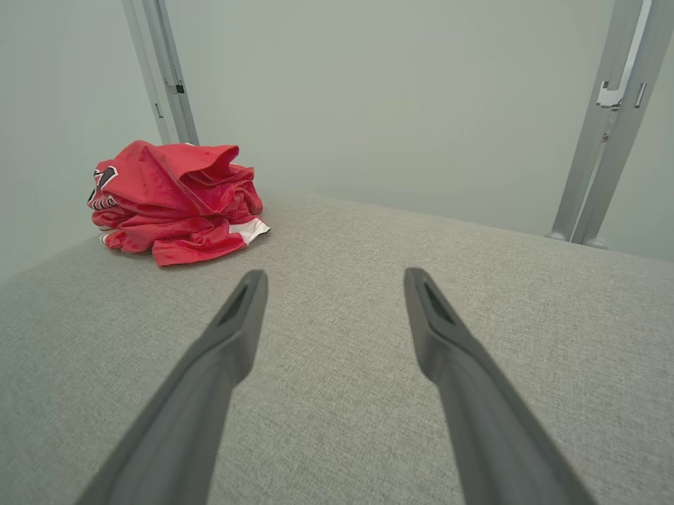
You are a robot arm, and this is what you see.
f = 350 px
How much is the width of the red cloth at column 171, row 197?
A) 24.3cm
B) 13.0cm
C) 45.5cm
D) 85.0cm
B
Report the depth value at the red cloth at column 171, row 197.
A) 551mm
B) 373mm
B
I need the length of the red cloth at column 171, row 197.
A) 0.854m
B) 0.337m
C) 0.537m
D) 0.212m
D
